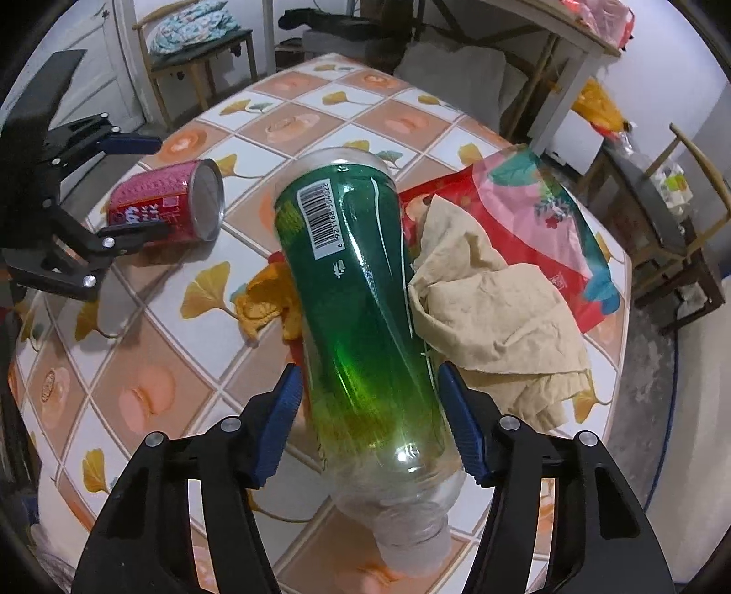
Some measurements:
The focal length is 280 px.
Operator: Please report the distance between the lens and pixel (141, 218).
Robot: approximately 13.9 centimeters
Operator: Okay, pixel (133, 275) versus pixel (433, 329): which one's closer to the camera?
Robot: pixel (433, 329)
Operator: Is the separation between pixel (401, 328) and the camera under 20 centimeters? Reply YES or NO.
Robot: YES
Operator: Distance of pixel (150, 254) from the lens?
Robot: approximately 18.3 centimeters
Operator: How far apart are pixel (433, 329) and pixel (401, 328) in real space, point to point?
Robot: approximately 1.3 centimeters
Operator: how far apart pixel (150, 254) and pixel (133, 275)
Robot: approximately 2.4 centimeters
